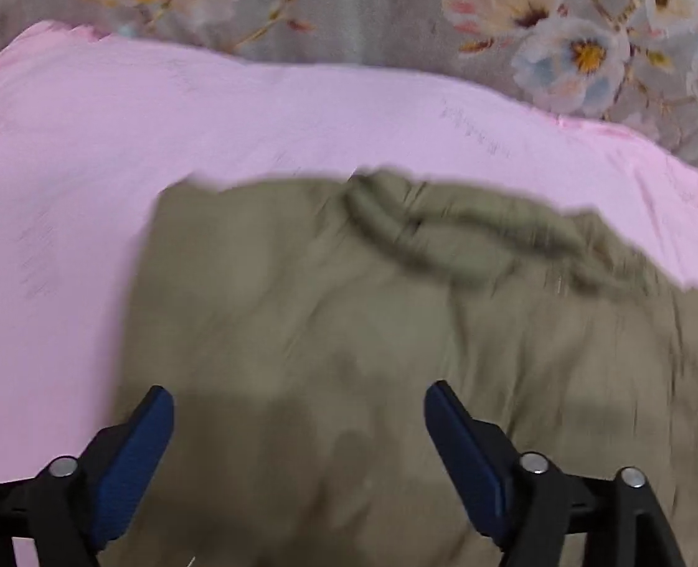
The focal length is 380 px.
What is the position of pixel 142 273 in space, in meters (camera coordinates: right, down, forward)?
(-0.108, -0.005, 0.181)

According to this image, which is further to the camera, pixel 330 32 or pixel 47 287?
pixel 330 32

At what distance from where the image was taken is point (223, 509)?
12.4 centimetres

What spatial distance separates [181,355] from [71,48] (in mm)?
484

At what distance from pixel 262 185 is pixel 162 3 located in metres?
0.41

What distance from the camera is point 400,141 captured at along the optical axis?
0.39 m

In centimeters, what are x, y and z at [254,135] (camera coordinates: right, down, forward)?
(-9.1, -14.7, 35.2)

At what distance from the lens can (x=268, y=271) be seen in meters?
0.20

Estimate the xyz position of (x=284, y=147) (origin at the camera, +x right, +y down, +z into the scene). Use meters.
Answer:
(-0.060, -0.133, 0.352)

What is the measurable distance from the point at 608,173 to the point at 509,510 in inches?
23.15

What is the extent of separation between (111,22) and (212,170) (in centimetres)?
40.1

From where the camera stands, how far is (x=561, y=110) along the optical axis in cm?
54.5

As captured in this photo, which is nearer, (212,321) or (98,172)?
(212,321)

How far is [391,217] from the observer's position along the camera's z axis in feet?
0.81

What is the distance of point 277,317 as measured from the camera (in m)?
0.18

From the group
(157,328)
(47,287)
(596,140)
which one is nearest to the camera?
(157,328)

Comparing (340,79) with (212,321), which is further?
(340,79)

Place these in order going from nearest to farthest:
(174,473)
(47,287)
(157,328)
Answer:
(174,473), (157,328), (47,287)

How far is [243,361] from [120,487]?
3.87 inches

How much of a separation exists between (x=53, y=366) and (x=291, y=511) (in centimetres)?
15.2

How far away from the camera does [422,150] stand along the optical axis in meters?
0.38

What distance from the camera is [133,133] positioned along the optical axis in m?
0.30

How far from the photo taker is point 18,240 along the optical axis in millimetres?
213
